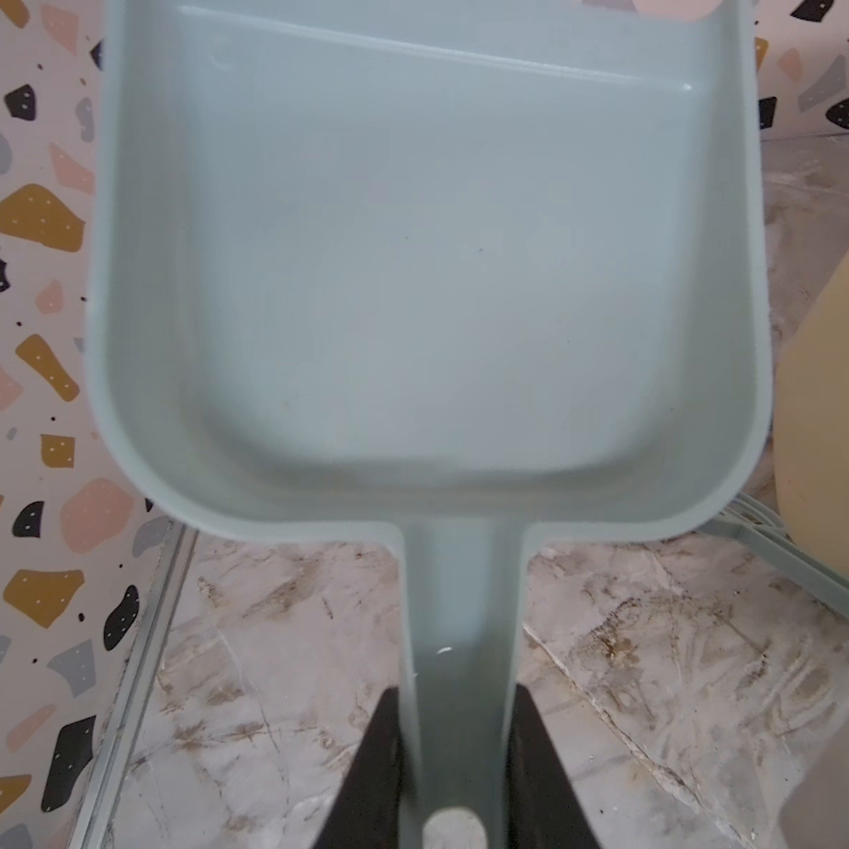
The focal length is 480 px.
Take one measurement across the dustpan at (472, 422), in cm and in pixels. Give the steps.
Physical span: about 11.5 cm
Edges: (98, 422), (767, 422)
Span in pixels = 767 - 98 = 669 px
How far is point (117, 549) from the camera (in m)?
0.41
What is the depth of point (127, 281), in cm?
8.2
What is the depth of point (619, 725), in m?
0.30
